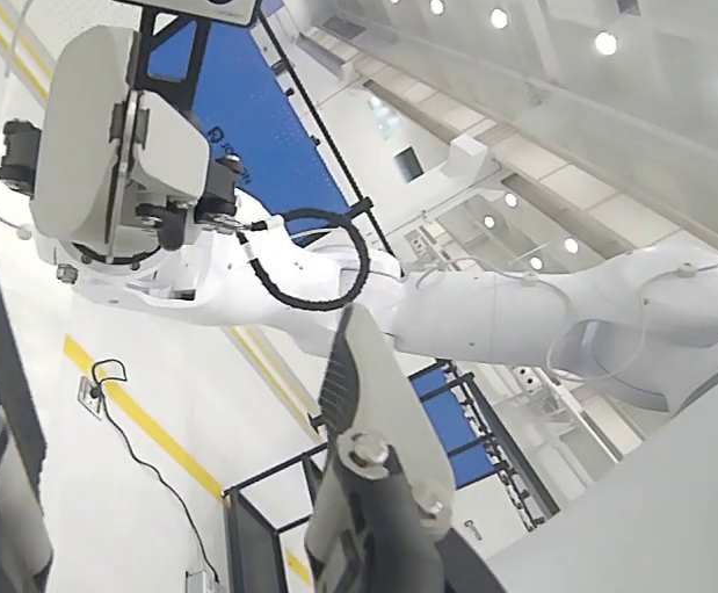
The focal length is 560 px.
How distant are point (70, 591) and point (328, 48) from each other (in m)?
6.727

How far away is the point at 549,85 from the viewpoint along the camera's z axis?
6353mm

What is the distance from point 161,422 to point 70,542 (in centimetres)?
82.4

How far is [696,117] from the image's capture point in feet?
17.337

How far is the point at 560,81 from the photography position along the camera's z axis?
6.277 meters

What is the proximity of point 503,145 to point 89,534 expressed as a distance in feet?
20.237

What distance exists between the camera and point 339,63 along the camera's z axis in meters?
6.806

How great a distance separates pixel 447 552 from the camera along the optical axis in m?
0.093

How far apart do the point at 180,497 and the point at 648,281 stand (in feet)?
6.025

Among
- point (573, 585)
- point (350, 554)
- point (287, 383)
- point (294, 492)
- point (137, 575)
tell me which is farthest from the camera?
point (287, 383)

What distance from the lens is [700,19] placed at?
4742 mm

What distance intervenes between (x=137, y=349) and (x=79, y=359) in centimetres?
45.3

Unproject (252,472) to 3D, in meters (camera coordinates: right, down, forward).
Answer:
(-0.512, 0.885, 2.744)

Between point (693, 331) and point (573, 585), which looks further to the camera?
point (693, 331)

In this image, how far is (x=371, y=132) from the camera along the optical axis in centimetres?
668.6

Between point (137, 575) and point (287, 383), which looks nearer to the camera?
point (137, 575)

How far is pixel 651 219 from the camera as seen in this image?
601.3 cm

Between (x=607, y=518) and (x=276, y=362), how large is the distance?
361.2 centimetres

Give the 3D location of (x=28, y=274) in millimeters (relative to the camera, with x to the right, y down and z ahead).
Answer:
(-316, -24, 484)

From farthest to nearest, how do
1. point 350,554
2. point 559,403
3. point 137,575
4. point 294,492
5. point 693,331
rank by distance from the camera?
point 559,403 → point 294,492 → point 137,575 → point 693,331 → point 350,554

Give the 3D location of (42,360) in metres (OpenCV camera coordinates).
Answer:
(-0.275, 0.057, 0.441)

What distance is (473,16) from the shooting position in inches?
255.39

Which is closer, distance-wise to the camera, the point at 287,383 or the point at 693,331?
the point at 693,331
